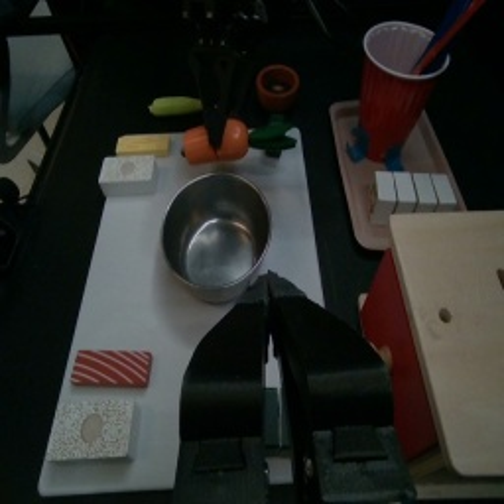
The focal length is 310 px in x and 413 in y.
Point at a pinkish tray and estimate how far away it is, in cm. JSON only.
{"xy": [422, 152], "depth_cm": 44.6}
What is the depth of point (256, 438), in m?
0.072
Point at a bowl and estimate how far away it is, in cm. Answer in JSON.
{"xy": [215, 231], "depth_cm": 38.0}
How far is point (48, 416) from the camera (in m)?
0.290
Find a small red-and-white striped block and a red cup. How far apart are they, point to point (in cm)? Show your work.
Small red-and-white striped block: pixel (91, 369), depth ~ 29.7 cm
Red cup: pixel (392, 99), depth ~ 36.6 cm
Difference across the image ~ 39.1 cm
Depth difference = 36.6 - 29.7 = 6.9 cm
Total distance = sqrt(difference across the image**2 + depth difference**2) = sqrt(39.1**2 + 6.9**2) = 39.7 cm
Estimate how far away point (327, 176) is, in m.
0.432
